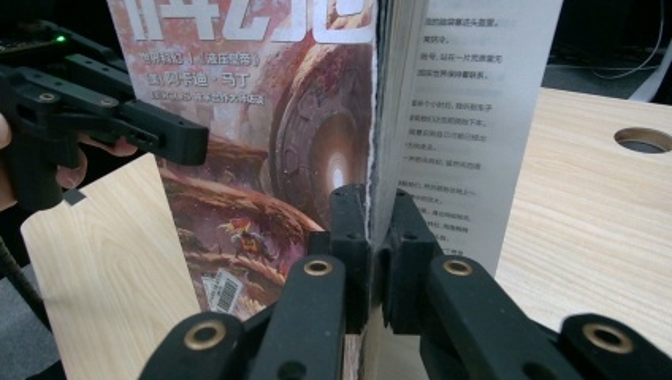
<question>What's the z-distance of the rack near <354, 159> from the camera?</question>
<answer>I don't see the rack anywhere in the frame.</answer>
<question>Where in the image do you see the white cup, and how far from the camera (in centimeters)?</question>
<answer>This photo doesn't show any white cup.</answer>
<question>What's the straight distance from the cover near <262, 143> over to the point at <119, 227>?</question>
<answer>Straight line: 32.0 centimeters.</answer>
